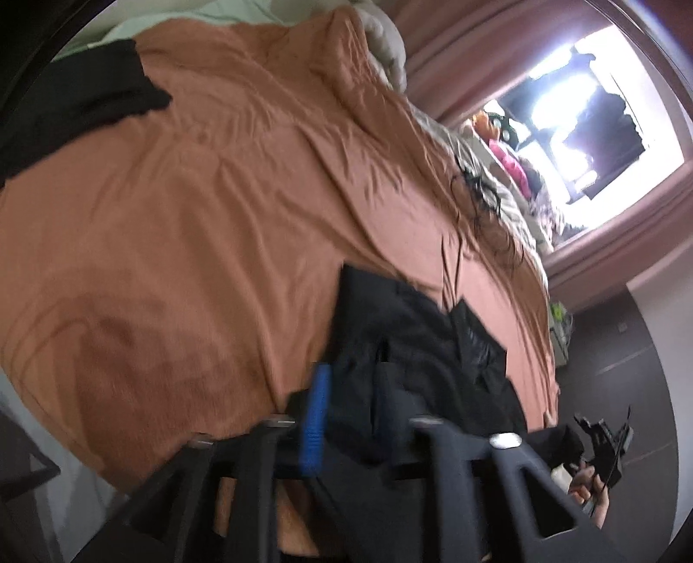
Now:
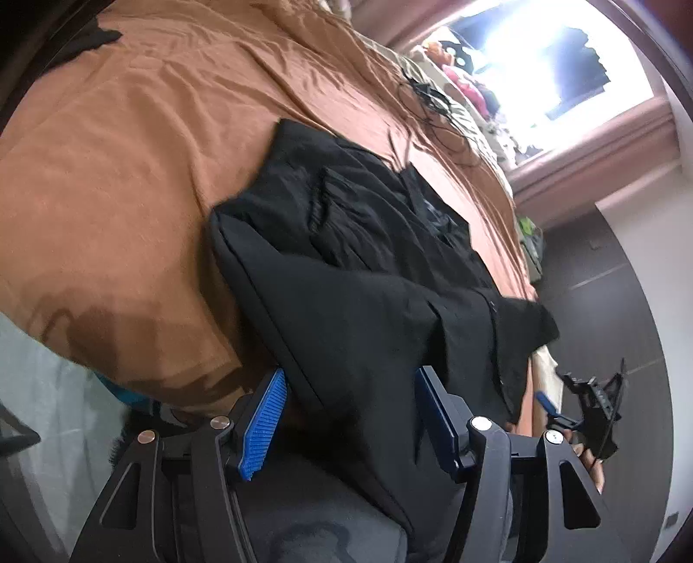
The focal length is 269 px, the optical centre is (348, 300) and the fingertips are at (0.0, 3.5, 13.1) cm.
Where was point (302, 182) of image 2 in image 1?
[368, 368]
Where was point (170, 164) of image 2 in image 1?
[240, 348]
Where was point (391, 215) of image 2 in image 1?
[440, 377]
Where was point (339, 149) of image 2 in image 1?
[402, 309]
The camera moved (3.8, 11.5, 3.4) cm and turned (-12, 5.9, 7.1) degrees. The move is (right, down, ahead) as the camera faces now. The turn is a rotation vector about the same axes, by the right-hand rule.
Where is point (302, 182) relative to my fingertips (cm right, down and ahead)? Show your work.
Match in image 1: (368, 368)
Lens distortion: too large to triangulate
Depth ~ 22.5 cm
Right of the camera ~ -4.2 cm
Down from the camera ~ -10.8 cm
From the fingertips = (right, down, depth) - fingertips = (-4.2, -10.8, 22.5) - (0.0, 3.5, 13.1) = (-4.2, -14.3, 9.4) cm
If I closed now, would that point be between the fingertips? no
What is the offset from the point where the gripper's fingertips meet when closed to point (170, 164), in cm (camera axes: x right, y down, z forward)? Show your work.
Match in image 1: (240, 348)
Lens distortion: too large to triangulate
Depth ~ 15.4 cm
Right of the camera ~ -13.8 cm
Down from the camera ~ -10.6 cm
From the fingertips = (right, down, depth) - fingertips = (-13.8, -10.6, 15.4) - (0.0, 3.5, 13.1) = (-13.8, -14.1, 2.3) cm
If I closed now, would that point be between the fingertips? no
